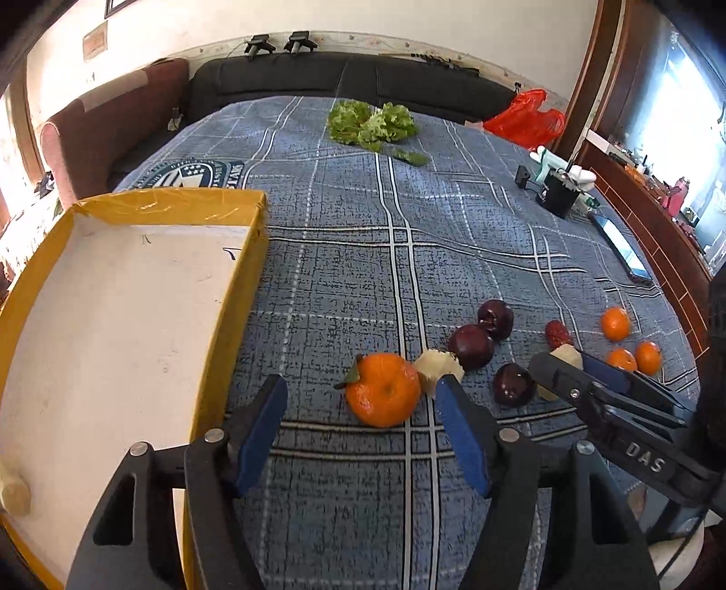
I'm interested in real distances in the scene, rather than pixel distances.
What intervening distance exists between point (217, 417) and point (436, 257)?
0.603ft

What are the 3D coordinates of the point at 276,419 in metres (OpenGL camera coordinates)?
(-0.033, -0.043, -0.097)

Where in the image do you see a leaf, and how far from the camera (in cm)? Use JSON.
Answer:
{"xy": [352, 374], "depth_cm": 12.7}

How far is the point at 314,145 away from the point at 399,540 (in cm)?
39.4

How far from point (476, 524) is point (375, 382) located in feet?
0.33

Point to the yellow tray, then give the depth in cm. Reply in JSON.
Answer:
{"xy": [136, 207], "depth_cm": 17.6}

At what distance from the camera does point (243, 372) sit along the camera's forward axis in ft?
0.48

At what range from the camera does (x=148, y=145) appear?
827 mm

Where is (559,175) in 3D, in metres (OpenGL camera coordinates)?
(0.284, 0.187, -0.296)

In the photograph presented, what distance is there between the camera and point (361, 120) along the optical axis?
14.43 inches

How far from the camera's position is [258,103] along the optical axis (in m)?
0.41

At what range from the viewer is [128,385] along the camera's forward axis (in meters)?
0.12

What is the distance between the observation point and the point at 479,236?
0.25 meters

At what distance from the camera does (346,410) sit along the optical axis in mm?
143

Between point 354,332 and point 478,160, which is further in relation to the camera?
point 478,160

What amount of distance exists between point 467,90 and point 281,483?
157.7 cm

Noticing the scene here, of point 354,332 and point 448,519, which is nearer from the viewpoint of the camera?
point 448,519

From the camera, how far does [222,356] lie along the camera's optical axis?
0.389 feet

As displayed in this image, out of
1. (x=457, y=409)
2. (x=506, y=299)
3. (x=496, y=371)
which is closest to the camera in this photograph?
(x=457, y=409)
